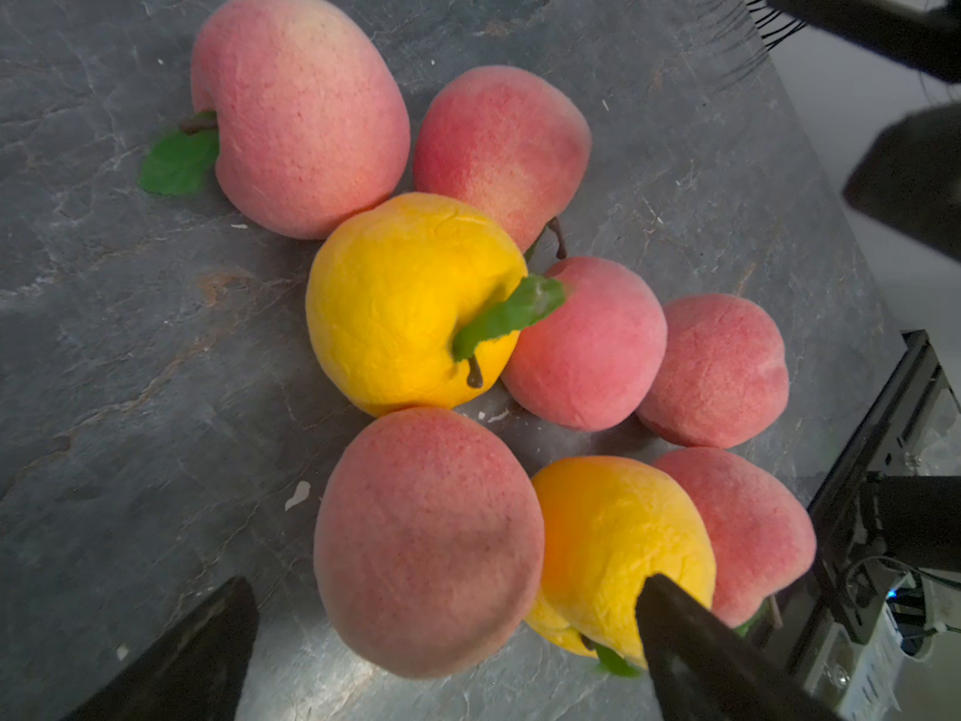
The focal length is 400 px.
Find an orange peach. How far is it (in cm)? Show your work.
Pixel: (503, 139)
Opposite edges: (431, 106), (576, 190)
Span in pixels = √((576 - 431)² + (190 - 106)²) = 168 px
Real span ≈ 6.6 cm
Depth = focal length · real span / span in pixels = 400 · 6.6 / 168 = 15.7 cm
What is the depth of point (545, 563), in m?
0.138
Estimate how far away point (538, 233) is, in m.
0.174
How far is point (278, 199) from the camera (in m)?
0.134
